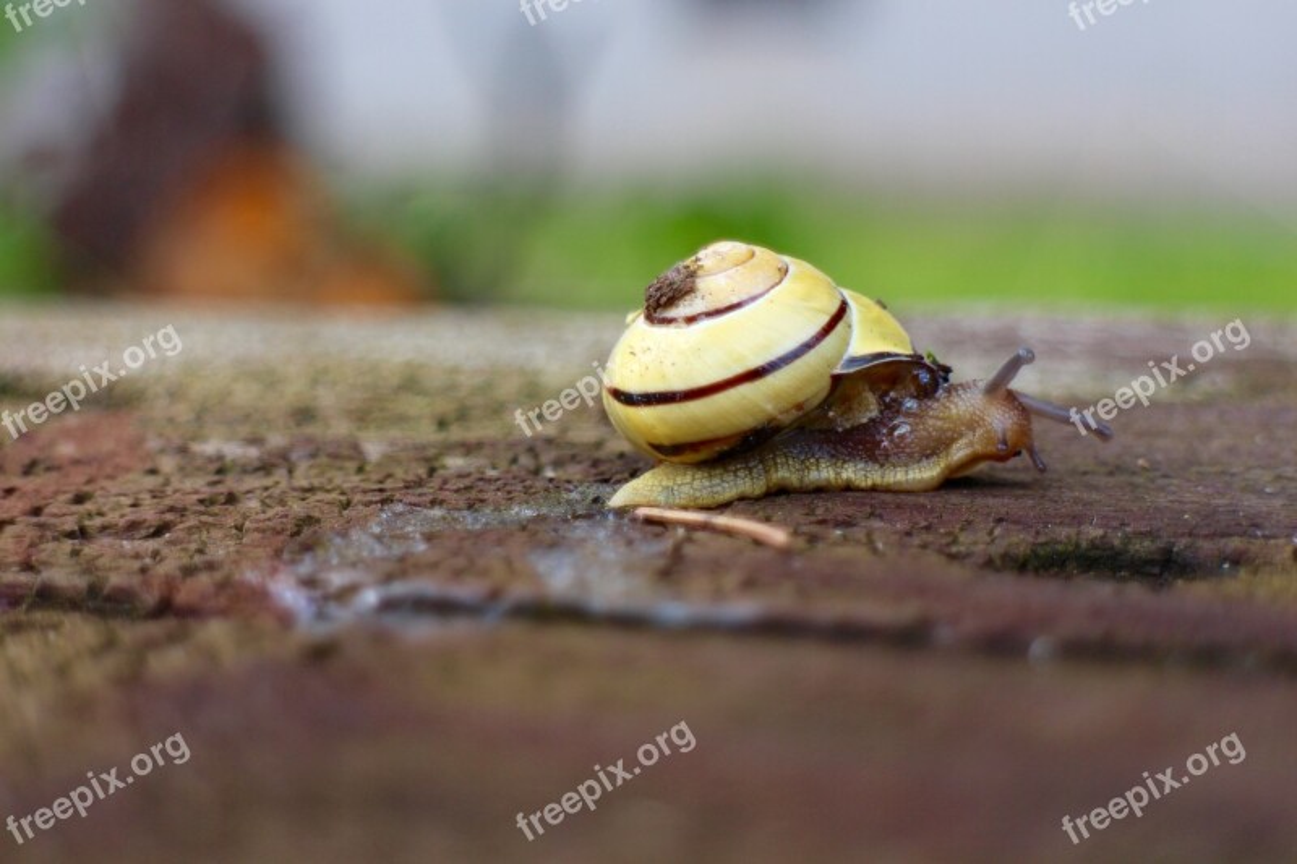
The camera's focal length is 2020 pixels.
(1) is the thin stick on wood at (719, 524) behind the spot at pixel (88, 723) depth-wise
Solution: Yes.
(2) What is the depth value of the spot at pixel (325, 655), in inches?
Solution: It's 4.6 in away.
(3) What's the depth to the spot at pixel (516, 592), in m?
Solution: Close to 0.122 m.
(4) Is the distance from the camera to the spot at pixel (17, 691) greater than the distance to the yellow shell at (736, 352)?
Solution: No.
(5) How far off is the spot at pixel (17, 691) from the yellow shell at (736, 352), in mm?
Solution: roughly 61 mm
